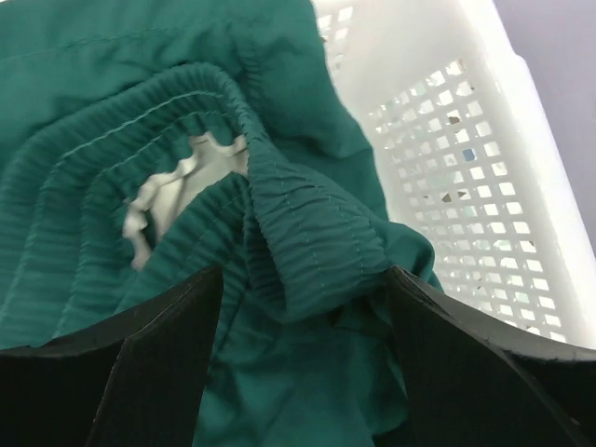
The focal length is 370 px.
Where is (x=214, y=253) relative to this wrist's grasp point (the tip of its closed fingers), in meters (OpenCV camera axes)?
(-0.040, -0.007, 0.019)

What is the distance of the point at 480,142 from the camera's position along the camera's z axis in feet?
0.603

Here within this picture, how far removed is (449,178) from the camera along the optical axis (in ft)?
0.711

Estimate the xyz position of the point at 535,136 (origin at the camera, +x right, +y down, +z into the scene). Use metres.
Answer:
(0.102, -0.041, 0.160)

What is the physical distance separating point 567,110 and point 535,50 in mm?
50

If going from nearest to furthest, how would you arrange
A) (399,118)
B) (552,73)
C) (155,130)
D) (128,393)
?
(128,393) < (155,130) < (399,118) < (552,73)

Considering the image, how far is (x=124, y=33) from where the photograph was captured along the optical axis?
141 millimetres

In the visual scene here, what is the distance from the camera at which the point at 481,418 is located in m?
0.071

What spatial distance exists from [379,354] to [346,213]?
7.2 cm

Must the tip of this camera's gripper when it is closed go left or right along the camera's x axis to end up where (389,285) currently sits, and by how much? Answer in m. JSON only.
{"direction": "right", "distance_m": 0.034}

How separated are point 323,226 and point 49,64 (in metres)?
0.121

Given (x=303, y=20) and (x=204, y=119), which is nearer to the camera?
(x=303, y=20)

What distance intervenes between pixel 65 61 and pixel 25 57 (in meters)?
0.014

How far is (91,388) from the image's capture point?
0.061 meters

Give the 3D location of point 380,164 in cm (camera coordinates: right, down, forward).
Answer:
(5.2, -4.5, 25.6)

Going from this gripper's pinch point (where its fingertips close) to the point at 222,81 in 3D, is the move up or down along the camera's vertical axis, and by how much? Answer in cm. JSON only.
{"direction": "up", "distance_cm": 7.7}

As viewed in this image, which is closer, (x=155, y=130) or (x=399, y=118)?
(x=155, y=130)

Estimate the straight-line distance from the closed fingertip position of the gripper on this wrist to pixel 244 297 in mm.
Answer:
36

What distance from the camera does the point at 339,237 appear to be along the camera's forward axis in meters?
0.132

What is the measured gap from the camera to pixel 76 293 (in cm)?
15.5

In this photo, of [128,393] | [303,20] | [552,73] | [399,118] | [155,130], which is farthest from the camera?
[552,73]

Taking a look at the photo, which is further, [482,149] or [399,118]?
[399,118]

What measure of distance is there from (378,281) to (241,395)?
7.4 centimetres

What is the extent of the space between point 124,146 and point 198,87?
0.141 feet

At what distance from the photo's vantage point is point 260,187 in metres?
0.131

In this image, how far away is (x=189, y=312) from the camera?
110 mm

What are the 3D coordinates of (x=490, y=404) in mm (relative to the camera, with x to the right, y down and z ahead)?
(34, 33, 67)
